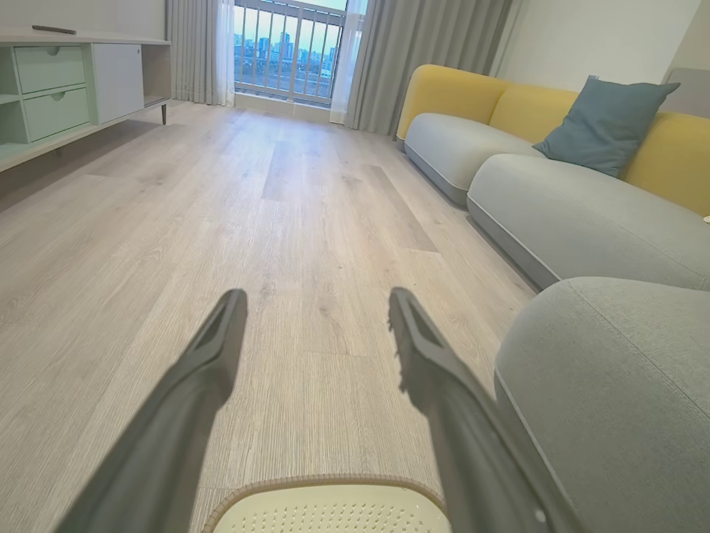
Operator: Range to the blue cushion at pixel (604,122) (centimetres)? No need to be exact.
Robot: ~159cm
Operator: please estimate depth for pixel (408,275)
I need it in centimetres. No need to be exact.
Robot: ~122cm
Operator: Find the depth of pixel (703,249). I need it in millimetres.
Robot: ~891mm
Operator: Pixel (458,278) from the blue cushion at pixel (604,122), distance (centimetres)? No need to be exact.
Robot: ~104cm
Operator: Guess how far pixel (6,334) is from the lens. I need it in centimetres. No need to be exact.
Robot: ~68cm
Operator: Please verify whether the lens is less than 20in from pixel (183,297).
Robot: No
